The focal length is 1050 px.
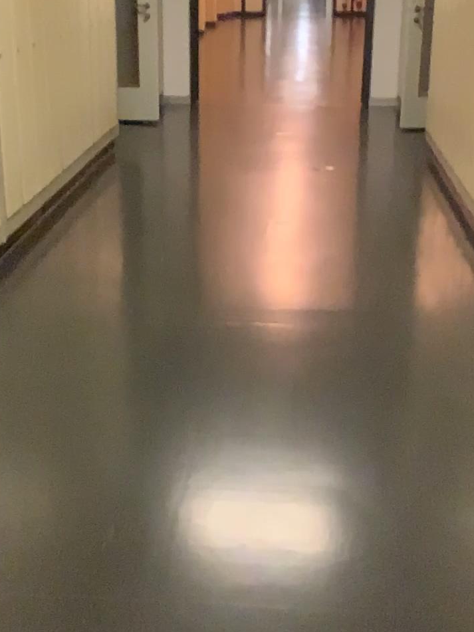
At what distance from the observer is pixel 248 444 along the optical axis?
319cm

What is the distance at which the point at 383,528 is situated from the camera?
2739 millimetres

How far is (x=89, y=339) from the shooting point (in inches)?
158

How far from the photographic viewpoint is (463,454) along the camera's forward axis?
10.3 feet

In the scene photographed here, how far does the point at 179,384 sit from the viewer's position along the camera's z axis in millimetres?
3615

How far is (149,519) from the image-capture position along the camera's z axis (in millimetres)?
2767

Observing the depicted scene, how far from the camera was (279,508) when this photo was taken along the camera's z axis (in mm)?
2824
